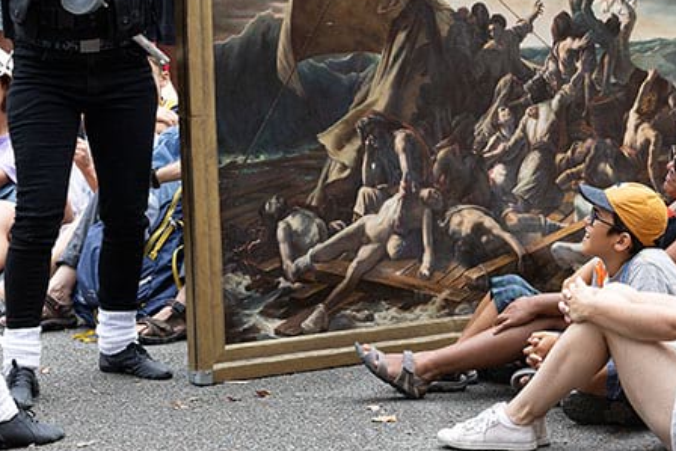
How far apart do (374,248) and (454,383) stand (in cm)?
69

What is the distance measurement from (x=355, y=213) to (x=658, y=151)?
1.37m

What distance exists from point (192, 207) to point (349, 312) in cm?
77

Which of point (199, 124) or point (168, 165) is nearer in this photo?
point (199, 124)

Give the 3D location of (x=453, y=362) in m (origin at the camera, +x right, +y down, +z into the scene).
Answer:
(0.40, 0.48, 7.07)

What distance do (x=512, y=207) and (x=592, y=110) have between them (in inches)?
20.9

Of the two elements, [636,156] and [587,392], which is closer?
[587,392]

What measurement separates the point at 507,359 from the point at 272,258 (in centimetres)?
97

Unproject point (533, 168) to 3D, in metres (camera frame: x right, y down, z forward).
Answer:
(0.77, -0.22, 7.93)

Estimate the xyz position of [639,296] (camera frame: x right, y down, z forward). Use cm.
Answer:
(91, 22, 609)

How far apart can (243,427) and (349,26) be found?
1660 millimetres

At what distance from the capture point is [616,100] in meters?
8.09

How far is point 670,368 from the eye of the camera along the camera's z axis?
616cm

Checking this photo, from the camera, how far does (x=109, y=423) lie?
6846mm

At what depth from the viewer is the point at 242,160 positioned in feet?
24.2

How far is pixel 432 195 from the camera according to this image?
7.75m

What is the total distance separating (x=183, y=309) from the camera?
27.5 feet

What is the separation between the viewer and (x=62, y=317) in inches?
339

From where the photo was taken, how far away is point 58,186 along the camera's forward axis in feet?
23.3

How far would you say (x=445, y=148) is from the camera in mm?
7762

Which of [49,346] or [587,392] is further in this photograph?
[49,346]
